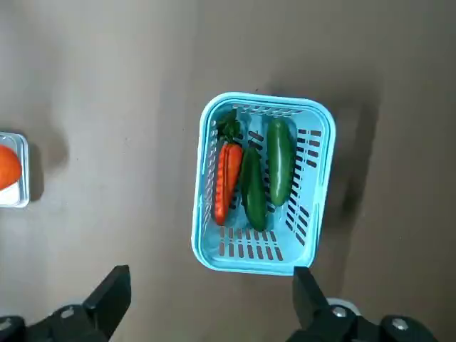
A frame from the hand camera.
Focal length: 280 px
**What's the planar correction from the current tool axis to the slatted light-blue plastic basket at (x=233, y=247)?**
right by 0.6in, then down by 4.6in

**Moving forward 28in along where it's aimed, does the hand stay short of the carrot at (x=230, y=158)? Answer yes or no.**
no

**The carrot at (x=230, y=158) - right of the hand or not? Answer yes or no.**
yes

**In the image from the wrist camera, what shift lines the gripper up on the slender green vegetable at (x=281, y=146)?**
right by 4.1in, then up by 2.4in

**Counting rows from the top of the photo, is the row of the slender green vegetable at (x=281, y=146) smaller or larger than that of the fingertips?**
smaller

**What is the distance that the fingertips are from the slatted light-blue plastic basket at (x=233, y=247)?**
approximately 13.4in

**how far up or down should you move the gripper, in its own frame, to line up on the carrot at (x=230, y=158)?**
up by 1.5in

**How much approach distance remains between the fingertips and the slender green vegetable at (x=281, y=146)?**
approximately 14.7in

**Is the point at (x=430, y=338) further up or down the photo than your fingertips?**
down

